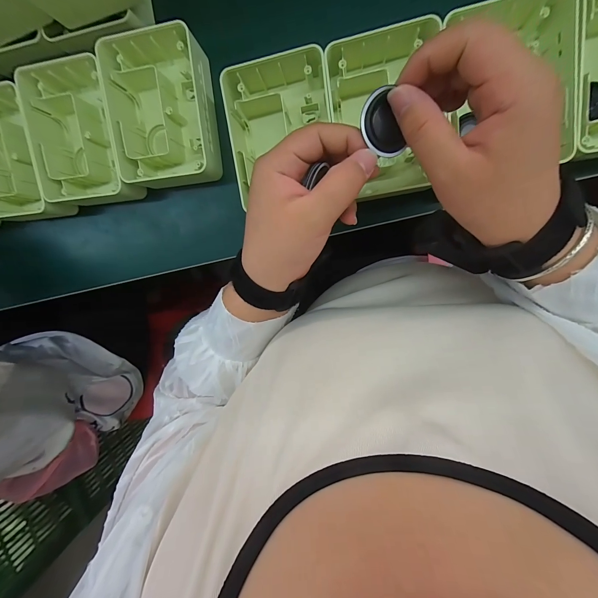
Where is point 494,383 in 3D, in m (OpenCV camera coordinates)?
(0.124, 0.053, 0.181)

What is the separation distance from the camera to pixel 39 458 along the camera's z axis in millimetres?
523

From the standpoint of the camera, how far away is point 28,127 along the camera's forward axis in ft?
1.07

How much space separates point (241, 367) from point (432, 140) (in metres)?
0.23

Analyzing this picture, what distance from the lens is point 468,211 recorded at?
0.581ft

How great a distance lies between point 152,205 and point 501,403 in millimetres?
412

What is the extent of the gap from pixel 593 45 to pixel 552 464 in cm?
40.0

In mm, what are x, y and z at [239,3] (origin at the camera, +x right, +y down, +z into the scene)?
(-114, -567, 549)

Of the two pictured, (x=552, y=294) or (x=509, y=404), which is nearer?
(x=509, y=404)

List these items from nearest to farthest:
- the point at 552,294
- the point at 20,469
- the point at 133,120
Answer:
the point at 552,294 < the point at 133,120 < the point at 20,469

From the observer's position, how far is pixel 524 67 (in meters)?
0.14

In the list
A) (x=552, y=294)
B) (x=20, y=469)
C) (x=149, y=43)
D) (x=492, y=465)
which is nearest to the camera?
(x=492, y=465)

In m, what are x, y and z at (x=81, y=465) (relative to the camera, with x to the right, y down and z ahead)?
(-0.437, 0.334, 0.576)

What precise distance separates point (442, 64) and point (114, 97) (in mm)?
334

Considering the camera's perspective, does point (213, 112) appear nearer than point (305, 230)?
No

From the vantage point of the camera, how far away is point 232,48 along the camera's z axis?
22.89 inches

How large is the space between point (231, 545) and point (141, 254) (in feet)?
1.18

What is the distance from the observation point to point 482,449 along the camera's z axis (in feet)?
0.52

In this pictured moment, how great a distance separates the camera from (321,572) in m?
0.13

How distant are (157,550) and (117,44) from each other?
0.44 m

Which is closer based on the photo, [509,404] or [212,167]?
[509,404]

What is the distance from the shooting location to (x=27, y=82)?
1.047 ft

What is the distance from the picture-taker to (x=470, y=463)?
6.07 inches
